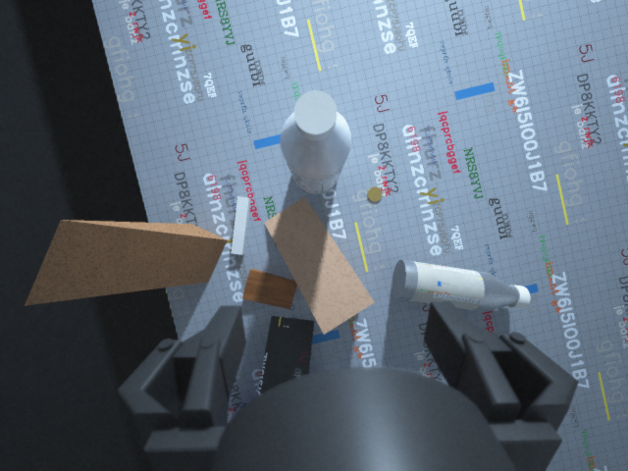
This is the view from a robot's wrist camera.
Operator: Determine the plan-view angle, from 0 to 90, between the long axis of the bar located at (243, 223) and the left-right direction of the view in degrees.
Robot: 83
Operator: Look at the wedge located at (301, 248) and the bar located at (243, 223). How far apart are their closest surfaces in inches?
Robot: 0.9
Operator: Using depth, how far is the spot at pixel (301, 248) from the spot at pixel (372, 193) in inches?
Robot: 5.0
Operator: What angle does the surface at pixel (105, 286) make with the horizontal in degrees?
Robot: 74
